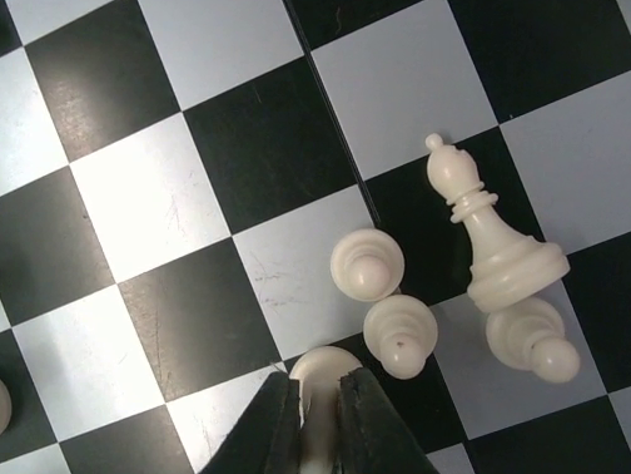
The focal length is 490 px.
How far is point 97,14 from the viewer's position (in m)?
0.12

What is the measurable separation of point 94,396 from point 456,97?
4.43 inches

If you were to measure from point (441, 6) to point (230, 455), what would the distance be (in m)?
0.10

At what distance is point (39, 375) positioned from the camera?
0.12 metres

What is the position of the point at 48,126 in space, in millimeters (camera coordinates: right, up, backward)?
(-66, 27, -119)

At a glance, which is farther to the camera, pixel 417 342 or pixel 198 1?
pixel 198 1

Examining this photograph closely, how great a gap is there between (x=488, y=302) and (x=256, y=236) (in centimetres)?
5.3

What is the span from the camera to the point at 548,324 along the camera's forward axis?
0.324ft

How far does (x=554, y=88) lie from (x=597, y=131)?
0.01m

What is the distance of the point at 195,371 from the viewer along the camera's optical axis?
119 millimetres

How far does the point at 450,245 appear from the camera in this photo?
10.9 cm

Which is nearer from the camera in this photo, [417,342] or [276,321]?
[417,342]

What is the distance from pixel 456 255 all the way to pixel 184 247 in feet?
0.21

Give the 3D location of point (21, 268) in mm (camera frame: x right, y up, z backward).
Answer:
(-74, -8, -123)

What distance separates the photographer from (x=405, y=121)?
0.355 ft

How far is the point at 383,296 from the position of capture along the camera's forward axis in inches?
4.23

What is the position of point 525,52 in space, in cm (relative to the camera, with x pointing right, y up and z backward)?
(4.5, 4.0, -10.4)

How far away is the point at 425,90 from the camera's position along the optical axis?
4.22 inches

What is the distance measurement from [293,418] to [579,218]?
73mm

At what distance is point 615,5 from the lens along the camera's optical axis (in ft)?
0.33
